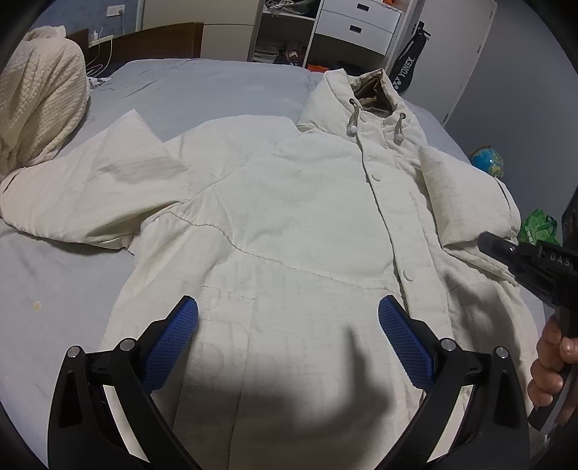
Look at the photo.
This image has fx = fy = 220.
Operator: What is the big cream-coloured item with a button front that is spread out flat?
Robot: It is a jacket with a hood.
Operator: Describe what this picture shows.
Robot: A cream hooded jacket is spread out on a bed, with dark gripper fingers with blue pads in front of it, a hand holding a black device at the right, and shelves and drawers in the background.
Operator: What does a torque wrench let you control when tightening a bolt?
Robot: It lets you control how much turning force is applied to the bolt.
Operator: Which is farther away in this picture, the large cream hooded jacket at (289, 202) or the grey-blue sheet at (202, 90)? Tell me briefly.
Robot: The grey-blue sheet is further.
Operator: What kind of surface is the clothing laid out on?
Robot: It is lying on a bed covered with a grey-blue sheet.
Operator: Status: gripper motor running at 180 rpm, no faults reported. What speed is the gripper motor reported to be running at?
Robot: 180 rpm
